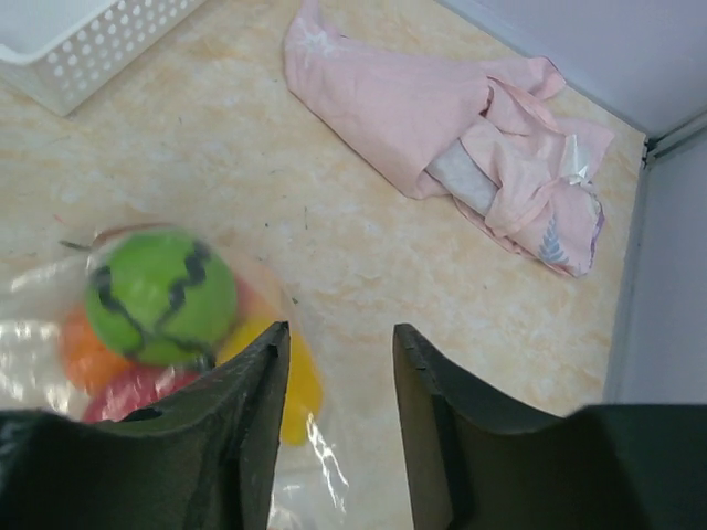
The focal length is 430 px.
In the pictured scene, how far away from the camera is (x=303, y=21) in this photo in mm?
458

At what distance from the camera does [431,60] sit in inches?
18.12

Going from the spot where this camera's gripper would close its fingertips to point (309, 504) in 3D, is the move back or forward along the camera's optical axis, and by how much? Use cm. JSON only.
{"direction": "forward", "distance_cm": 20.3}

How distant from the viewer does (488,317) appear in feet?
1.484

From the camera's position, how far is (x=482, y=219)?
478 mm

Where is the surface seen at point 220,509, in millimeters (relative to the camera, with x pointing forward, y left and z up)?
(68, 21, -38)

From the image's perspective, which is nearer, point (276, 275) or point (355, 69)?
point (276, 275)

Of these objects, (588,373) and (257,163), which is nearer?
(257,163)

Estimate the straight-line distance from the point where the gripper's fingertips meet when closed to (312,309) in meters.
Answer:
0.253

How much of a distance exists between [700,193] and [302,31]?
531 mm

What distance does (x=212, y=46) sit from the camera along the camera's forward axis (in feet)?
1.468

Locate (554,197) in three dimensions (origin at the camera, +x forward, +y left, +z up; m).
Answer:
(0.457, -0.213, 0.076)

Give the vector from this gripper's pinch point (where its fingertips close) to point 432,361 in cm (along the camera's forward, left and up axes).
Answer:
(-4.6, -2.3, -0.2)

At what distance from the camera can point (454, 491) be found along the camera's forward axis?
68 millimetres

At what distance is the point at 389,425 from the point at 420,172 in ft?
0.779

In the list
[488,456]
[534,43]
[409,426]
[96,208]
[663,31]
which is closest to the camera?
[488,456]

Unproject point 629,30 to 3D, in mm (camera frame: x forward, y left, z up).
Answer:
(539, -348, 301)

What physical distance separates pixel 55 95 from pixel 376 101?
27.7cm

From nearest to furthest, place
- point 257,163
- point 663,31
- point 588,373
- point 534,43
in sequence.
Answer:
point 257,163 → point 588,373 → point 663,31 → point 534,43

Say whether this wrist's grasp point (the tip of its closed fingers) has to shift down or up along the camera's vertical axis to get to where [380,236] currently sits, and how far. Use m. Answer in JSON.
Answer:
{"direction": "up", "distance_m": 0.053}

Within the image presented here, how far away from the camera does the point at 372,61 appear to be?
1.453ft

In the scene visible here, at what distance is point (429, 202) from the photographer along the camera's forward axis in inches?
18.54

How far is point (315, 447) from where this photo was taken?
366 millimetres

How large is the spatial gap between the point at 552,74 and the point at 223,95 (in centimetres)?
41.2

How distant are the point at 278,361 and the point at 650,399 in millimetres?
509

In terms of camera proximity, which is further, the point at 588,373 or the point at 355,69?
the point at 588,373

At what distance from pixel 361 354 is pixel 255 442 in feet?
1.036
